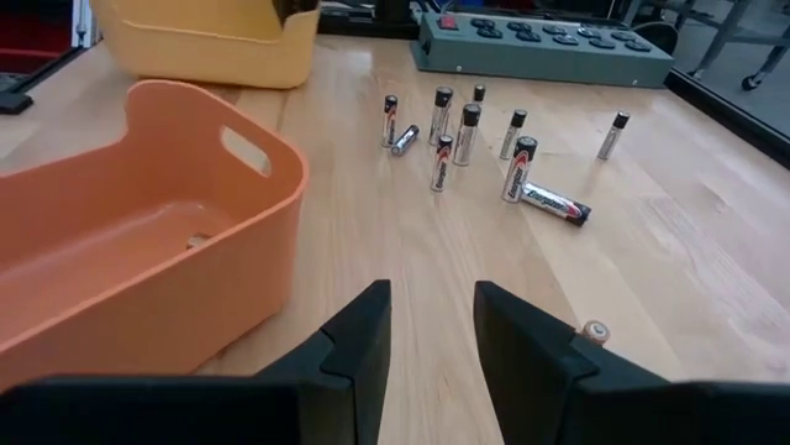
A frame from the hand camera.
**Moving the small battery at pixel [525, 144] the greatest distance sideways to touch a side border, which border, right or left, would it touch?**
Left.

**If the orange tray at pixel [125, 303] were pushed sideways toward the image's middle, would it go right or left?**
Right.

